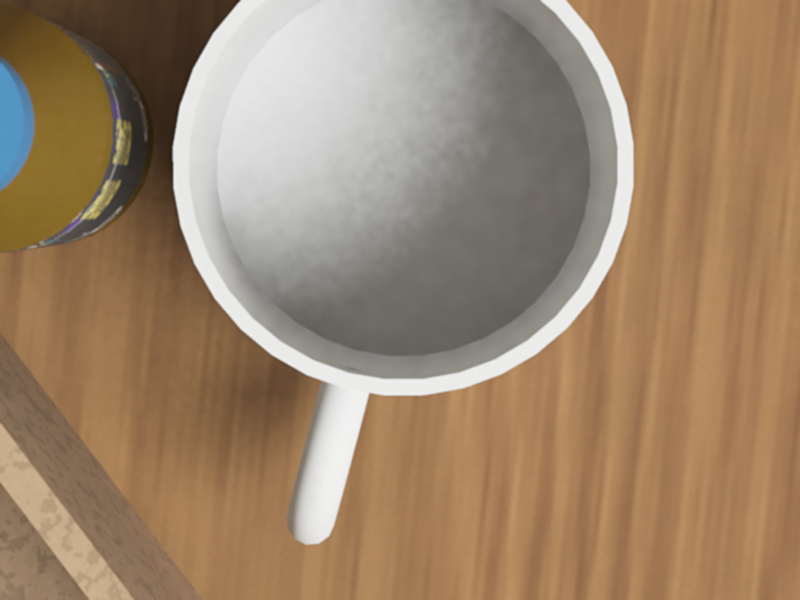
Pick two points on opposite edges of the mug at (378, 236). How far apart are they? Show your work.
Physical size ≈ 8.7 cm
Edge pixels: (214, 295), (632, 147)
Size in the image = √((632 - 214)² + (295 - 147)²) = 443 px
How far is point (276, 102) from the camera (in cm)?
61.9
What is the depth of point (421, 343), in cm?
62.1
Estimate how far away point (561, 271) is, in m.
0.615
